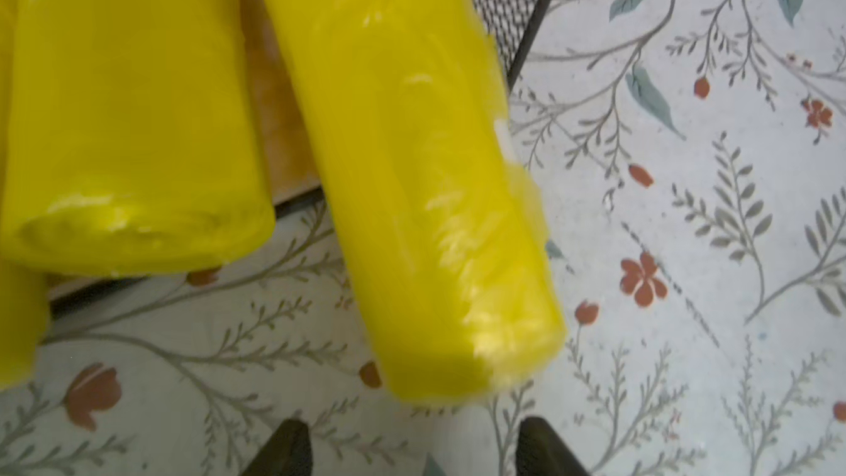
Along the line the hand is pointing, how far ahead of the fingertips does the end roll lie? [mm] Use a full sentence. For the fingertips to be even with the end roll, the arm must advance 20 mm.
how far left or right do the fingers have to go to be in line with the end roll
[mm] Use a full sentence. The lateral shift required before the jaws line up with the end roll is 4 mm left.
